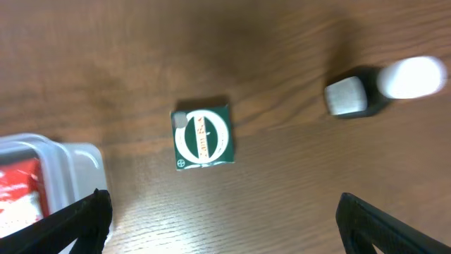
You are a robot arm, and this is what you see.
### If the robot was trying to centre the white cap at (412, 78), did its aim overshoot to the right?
No.

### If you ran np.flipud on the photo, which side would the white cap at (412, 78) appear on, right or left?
Right.

